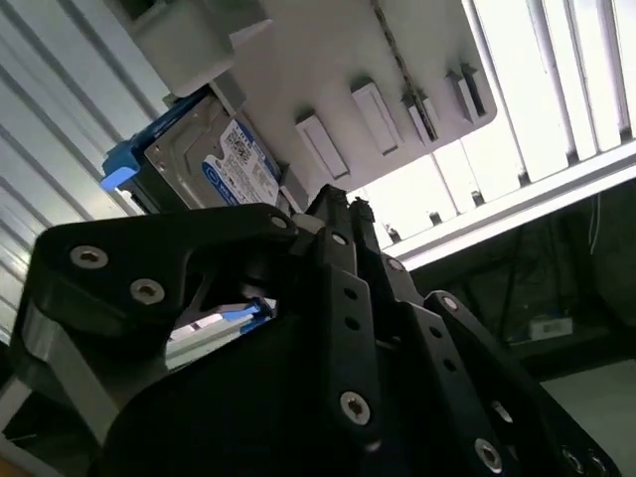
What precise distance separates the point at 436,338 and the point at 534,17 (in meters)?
0.28

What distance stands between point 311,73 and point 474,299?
1.30 m

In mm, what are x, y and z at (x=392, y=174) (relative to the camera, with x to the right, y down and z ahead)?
(64, -53, 334)

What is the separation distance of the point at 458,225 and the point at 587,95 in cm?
13.8

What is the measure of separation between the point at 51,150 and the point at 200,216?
0.31m

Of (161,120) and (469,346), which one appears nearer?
(469,346)

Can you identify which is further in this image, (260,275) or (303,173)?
(303,173)

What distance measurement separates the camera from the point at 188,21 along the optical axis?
0.483 feet

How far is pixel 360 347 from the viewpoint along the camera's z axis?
0.08 meters

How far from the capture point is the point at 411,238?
0.37 metres

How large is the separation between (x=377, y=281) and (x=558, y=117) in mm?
275

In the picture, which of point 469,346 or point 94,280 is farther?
point 469,346

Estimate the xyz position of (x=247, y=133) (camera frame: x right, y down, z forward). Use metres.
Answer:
(-0.049, -0.074, 0.284)

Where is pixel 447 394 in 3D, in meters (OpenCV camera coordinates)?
(0.025, 0.030, 0.074)

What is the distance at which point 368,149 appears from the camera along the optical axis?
1.023ft

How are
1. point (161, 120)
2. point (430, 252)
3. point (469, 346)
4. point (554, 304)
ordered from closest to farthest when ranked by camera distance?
point (469, 346) < point (161, 120) < point (430, 252) < point (554, 304)

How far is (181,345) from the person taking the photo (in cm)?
45.2

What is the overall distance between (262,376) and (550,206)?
0.35 m

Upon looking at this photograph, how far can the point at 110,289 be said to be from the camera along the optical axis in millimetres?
68

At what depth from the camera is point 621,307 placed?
1.42 m

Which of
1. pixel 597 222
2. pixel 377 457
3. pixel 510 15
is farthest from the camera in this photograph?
pixel 597 222

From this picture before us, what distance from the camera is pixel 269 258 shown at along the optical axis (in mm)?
108

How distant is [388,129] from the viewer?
0.30m
